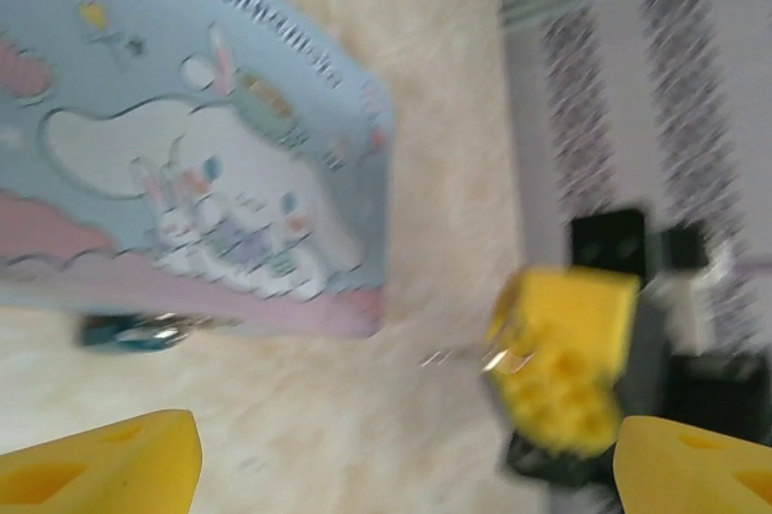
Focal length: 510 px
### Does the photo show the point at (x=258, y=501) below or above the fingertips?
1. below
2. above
1

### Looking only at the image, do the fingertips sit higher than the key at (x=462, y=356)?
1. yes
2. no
2

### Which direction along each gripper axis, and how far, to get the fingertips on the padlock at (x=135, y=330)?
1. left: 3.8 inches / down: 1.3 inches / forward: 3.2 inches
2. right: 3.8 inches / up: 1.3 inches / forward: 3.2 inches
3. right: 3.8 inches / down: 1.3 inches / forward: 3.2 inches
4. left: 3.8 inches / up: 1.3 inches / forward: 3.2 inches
1

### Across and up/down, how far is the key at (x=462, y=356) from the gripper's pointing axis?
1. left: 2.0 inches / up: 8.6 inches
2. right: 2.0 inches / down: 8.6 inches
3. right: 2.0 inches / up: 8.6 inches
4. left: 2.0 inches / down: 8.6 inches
2

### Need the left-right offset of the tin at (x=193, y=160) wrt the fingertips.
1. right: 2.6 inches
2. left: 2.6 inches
2

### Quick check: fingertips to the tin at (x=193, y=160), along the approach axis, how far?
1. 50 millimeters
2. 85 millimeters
2

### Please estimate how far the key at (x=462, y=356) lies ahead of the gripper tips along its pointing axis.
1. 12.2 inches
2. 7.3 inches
1

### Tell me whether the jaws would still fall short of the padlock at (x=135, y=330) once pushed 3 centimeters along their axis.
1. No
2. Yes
2

